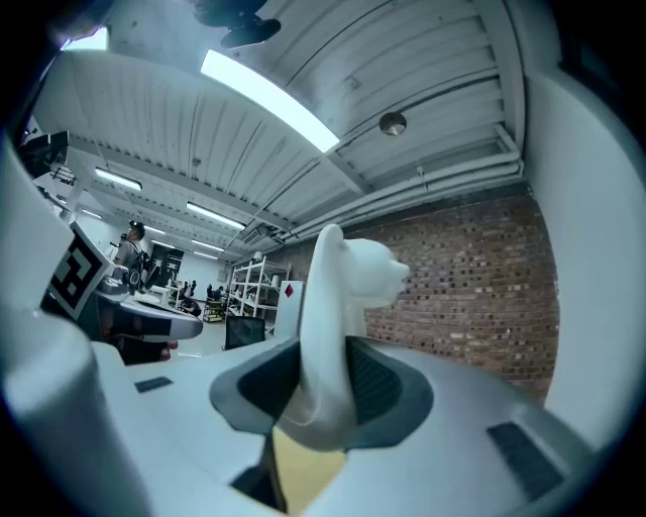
depth excess of the point at <273, 307> over the point at <424, 145> (meters): 1.5
the point at <453, 170> camera depth (meters): 1.0
farther from lens, the point at <465, 233> or the point at <288, 278>: point at <288, 278>
depth reading for the point at <418, 279> (meters): 1.4
the point at <446, 235> distance to camera (meters): 1.3
